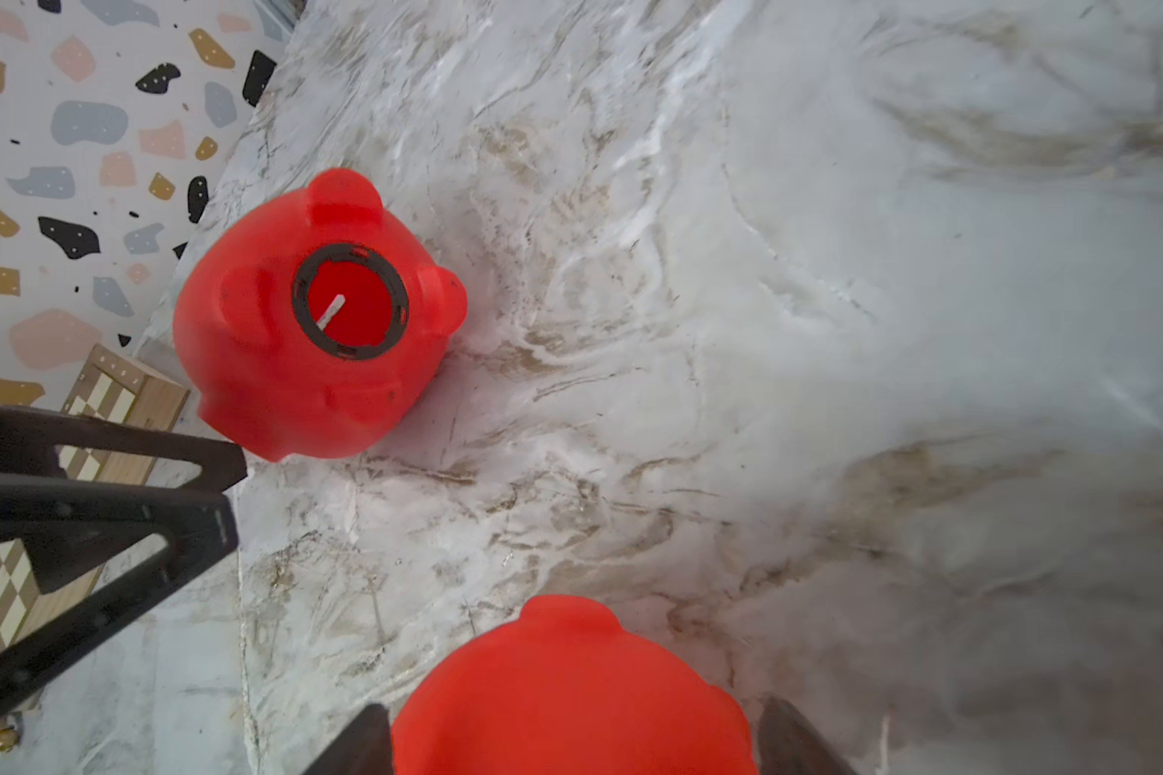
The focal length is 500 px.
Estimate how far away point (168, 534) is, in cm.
12.6
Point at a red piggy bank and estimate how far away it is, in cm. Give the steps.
Pixel: (321, 311)
Endpoints: (207, 423), (412, 235)
Size in pixels = √((412 − 207)² + (423 − 235)²) = 278 px
Actual size ≈ 11.2 cm
Depth = focal length × actual size ÷ size in pixels = 500 × 11.2 ÷ 278 = 20.1 cm
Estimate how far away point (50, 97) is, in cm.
44.7
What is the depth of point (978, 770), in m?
0.134
